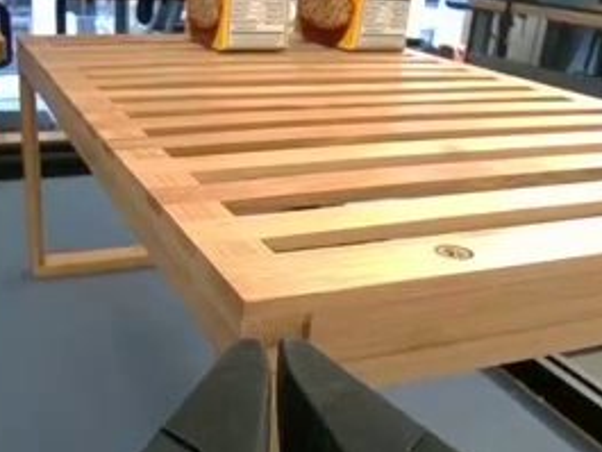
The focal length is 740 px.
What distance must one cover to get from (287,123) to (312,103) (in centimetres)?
3.9

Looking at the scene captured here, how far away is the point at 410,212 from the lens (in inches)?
7.18

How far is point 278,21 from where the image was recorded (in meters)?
0.449

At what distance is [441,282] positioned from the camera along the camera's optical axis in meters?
0.152

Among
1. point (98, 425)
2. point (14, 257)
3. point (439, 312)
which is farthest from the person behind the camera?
point (14, 257)

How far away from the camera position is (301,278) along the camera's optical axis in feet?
0.476

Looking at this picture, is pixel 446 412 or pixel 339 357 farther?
pixel 446 412

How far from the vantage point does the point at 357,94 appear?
324 millimetres

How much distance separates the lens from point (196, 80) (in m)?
0.324

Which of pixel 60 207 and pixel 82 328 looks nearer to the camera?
pixel 82 328

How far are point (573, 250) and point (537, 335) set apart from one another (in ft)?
0.067

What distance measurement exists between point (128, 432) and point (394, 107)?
20.5 cm

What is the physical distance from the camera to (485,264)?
158 mm

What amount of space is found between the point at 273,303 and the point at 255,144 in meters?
0.101

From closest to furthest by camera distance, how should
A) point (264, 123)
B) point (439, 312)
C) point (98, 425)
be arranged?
point (439, 312) → point (264, 123) → point (98, 425)

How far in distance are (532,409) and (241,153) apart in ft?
0.933

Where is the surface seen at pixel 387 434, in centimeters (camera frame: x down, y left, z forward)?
(2.1, -0.8, 7.4)

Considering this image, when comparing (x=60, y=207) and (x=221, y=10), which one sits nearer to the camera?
(x=221, y=10)

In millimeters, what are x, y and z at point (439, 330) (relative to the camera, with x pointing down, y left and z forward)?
(22, -28, 158)

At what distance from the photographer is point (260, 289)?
0.454 feet

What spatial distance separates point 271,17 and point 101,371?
23.3 cm

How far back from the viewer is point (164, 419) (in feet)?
1.249

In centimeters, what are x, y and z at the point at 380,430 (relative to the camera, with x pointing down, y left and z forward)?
(2.1, -0.8, 7.5)
